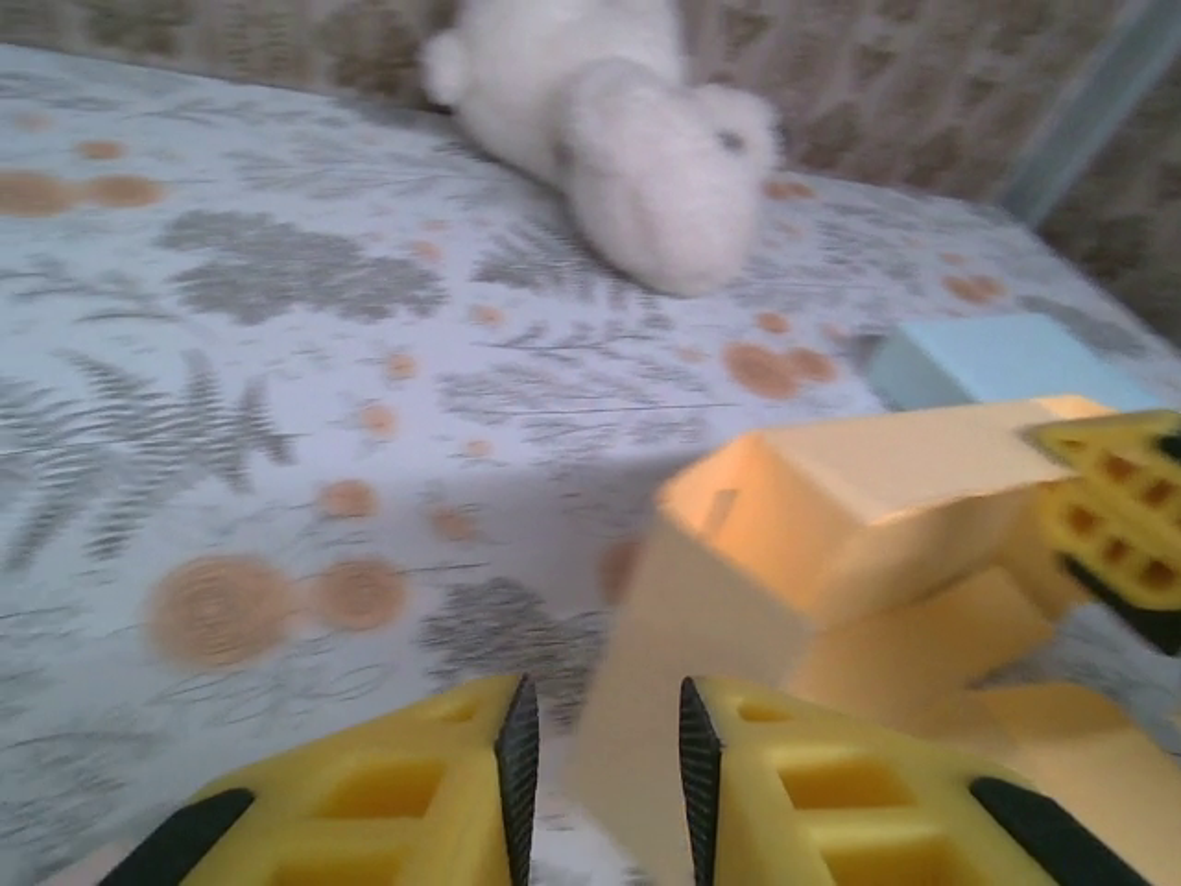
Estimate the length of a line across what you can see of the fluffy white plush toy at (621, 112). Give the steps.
Actual size ≈ 11.1 cm
Opposite edges: (555, 186), (682, 46)
Size in pixels = √((682 − 555)² + (186 − 46)²) = 189 px
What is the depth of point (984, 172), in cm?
78.1
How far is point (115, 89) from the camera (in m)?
0.401
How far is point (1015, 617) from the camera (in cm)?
31.5
